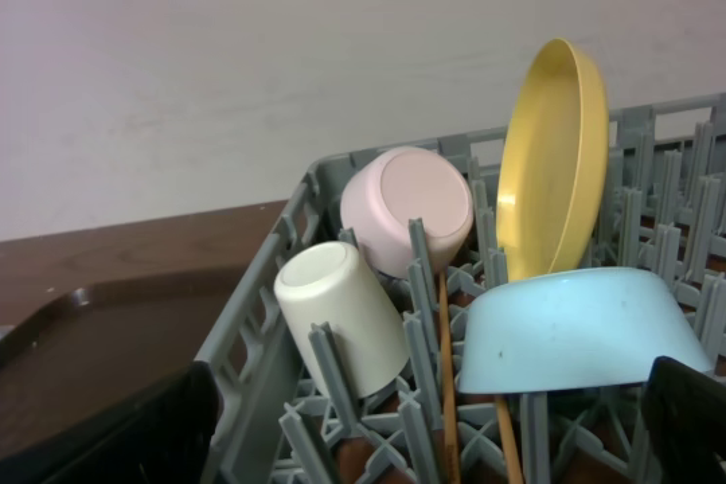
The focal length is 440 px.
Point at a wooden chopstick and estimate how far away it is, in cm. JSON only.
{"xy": [451, 430], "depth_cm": 24.9}
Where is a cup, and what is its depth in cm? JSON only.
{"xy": [328, 291], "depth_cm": 25.1}
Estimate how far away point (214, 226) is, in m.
0.602
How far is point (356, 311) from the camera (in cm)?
26.1
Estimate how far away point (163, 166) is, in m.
0.614
